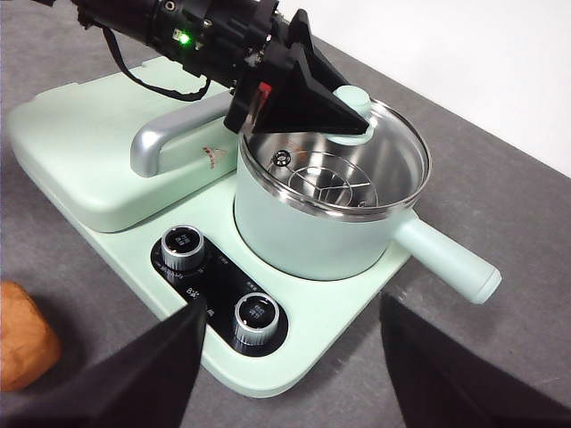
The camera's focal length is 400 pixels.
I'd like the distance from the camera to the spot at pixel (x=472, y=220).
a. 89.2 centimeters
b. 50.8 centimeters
b
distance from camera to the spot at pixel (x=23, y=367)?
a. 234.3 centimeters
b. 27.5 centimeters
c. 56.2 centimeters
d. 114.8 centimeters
b
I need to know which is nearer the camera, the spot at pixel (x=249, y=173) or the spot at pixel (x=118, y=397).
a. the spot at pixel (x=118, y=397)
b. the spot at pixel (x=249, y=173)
a
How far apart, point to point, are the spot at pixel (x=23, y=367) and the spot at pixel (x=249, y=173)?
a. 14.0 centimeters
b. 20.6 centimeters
b
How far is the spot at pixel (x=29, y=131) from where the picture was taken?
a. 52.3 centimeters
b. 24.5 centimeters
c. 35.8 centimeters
c
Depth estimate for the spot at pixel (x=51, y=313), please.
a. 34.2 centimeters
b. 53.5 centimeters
a
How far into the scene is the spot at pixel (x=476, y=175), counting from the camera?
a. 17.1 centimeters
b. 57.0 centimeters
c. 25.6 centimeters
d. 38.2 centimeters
b
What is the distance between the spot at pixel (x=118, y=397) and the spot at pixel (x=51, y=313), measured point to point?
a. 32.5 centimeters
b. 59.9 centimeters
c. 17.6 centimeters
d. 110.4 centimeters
a
